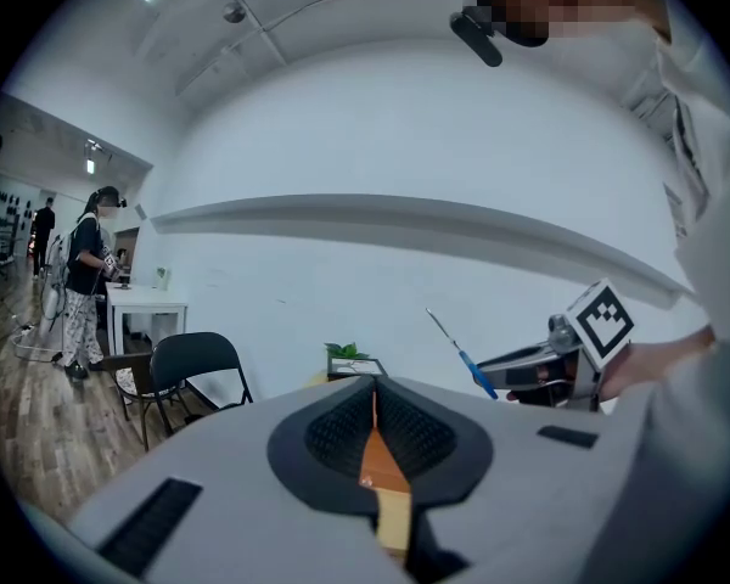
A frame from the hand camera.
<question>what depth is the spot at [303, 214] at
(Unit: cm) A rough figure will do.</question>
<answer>92 centimetres</answer>
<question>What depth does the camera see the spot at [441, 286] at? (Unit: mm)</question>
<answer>734 millimetres</answer>
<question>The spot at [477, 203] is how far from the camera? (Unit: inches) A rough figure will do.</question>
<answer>22 inches</answer>
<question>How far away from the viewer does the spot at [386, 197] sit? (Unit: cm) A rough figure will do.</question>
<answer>66 centimetres</answer>
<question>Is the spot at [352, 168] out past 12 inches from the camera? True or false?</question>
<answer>true</answer>
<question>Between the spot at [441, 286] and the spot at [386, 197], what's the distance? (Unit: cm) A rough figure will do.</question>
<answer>43 centimetres</answer>
